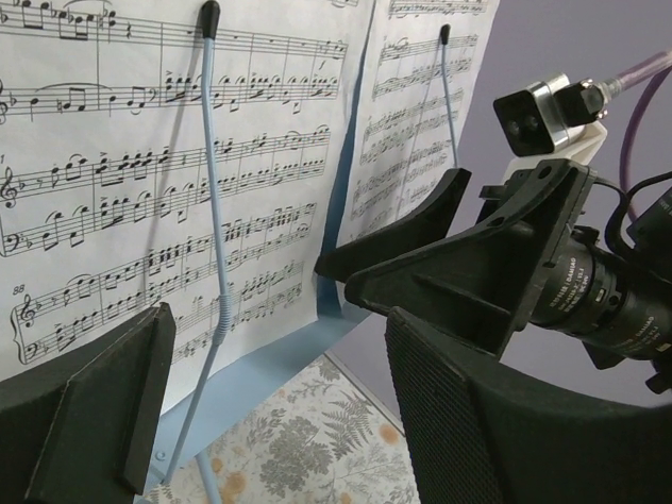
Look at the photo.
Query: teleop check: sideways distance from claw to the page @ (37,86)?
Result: left 6.6 centimeters
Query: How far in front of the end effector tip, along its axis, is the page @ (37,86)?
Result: 3.5 centimeters
